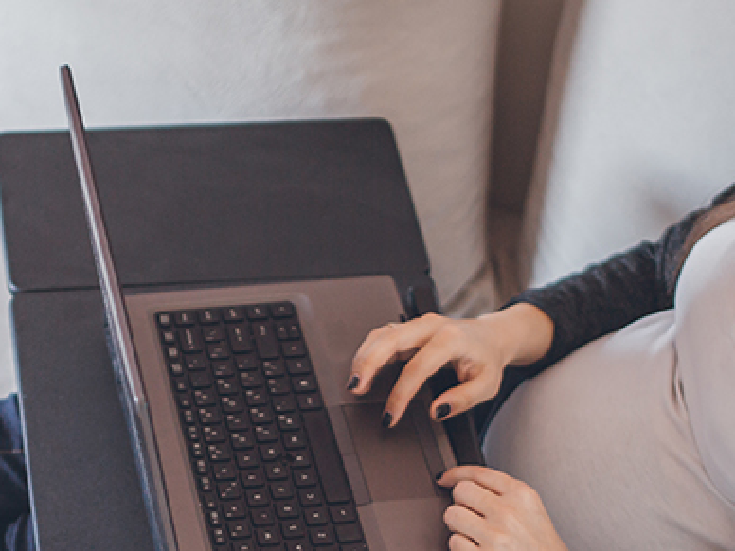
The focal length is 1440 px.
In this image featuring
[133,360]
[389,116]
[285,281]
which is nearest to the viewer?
[133,360]

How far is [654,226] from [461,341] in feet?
1.09

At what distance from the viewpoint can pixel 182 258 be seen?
1110 mm

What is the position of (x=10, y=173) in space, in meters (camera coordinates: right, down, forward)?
(-0.29, -0.08, 1.16)

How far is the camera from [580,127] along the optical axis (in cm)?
126

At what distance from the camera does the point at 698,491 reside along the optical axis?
3.11ft

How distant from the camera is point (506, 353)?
1.03m

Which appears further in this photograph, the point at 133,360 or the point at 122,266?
the point at 122,266

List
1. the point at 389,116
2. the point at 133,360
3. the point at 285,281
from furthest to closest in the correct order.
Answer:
the point at 389,116
the point at 285,281
the point at 133,360

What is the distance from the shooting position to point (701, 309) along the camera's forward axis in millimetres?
977

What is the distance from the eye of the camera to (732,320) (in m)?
0.95

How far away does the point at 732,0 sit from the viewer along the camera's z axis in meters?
1.09

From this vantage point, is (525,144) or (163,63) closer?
(163,63)

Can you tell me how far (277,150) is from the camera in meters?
1.23

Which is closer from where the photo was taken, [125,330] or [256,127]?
[125,330]

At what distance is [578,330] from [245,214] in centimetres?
28

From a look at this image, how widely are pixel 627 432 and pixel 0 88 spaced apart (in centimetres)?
65

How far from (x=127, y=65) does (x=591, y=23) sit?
1.30ft

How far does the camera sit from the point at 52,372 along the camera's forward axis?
0.97 metres

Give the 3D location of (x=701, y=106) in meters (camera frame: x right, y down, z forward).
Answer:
(0.26, -0.13, 1.15)

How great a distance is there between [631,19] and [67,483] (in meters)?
0.58

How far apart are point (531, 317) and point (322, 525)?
0.27 m

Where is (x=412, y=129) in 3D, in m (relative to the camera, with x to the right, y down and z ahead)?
(0.04, -0.13, 1.30)
